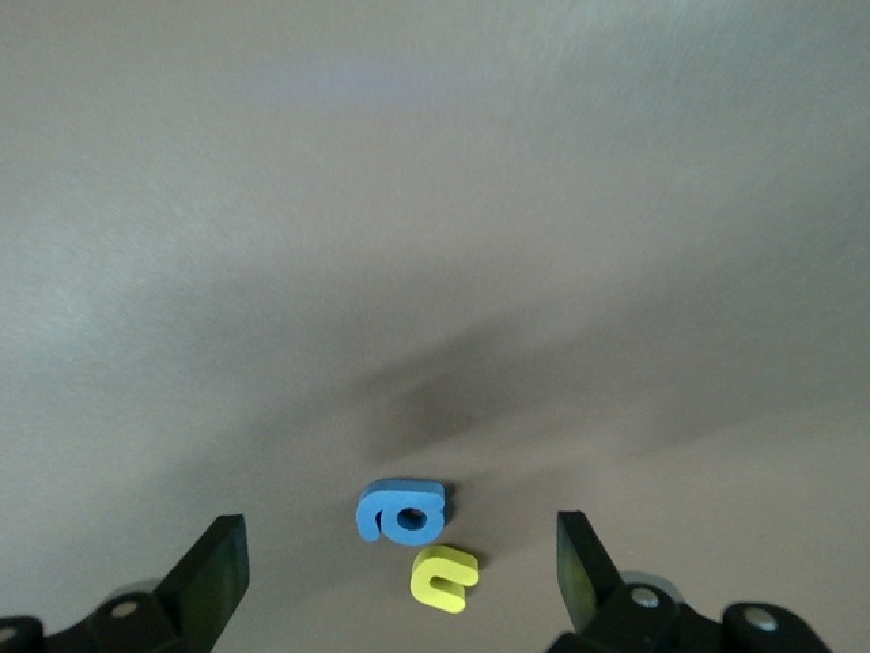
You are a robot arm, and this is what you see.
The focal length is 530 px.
In the gripper's forward direction, the gap from the tips to the blue letter at (403, 510) measures 3.4 cm.
The arm's lateral step to align the jaws with the blue letter at (403, 510) is 0.2 cm left.
